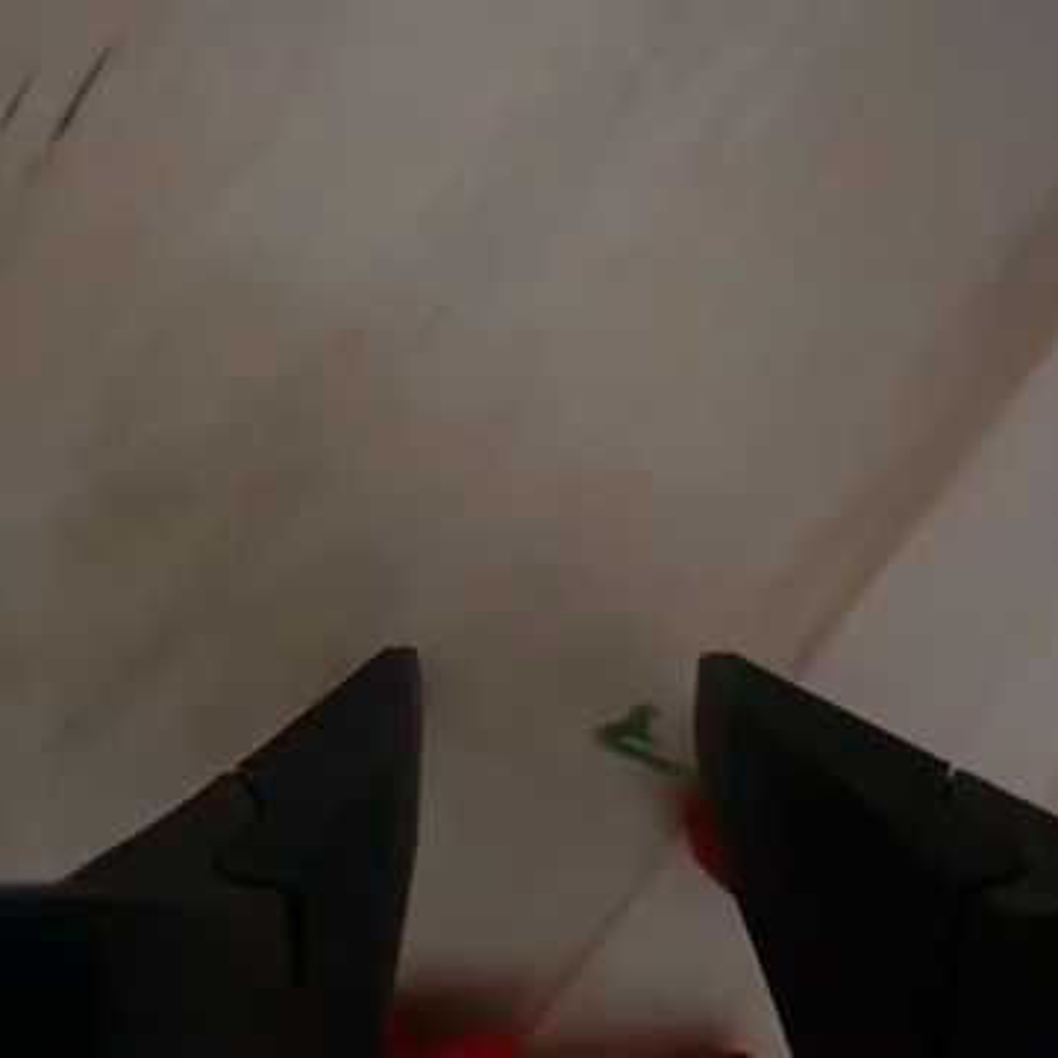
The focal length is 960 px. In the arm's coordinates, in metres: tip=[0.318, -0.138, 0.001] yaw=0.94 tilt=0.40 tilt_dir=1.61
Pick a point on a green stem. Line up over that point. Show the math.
Green stem: pixel (639, 739)
Going straight down, the gripper lands at: (531, 685)
Offset right in the image ≈ 0.015 m
Offset up in the image ≈ -0.009 m
Image right, in the arm's axes = (cos(yaw), sin(yaw)) = (cos(0.94), sin(0.94)) = (0.590, 0.808)
Image up, in the arm's axes = (-sin(yaw), cos(yaw)) = (-0.808, 0.590)
Move = offset right · image right + offset up · image up = 0.015 · (0.590, 0.808) + (-0.009) · (-0.808, 0.590) = (0.016, 0.007) m
New position = tip + move = (0.318, -0.138) + (0.016, 0.007) = (0.334, -0.131) m
Length of the move = √(0.016² + 0.007²) = 0.017 m
Already lined up (within 0.02 m)? 0.017 < 0.02, so yes
